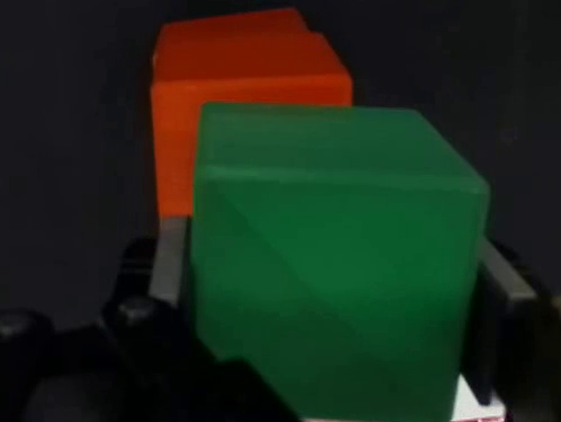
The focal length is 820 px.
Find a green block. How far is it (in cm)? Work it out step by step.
Pixel: (338, 219)
Endpoints: (191, 253), (474, 271)
Apparent size = sqrt((474 - 191)^2 + (271 - 253)^2) = 284 px
Physical size: about 5.0 cm
Depth = focal length * physical size / apparent size = 820 * 5.0 / 284 = 14.4 cm
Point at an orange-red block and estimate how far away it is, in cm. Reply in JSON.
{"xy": [233, 58], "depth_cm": 22.9}
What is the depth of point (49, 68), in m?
0.320
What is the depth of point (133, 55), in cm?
31.5
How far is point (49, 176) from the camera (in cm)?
33.9
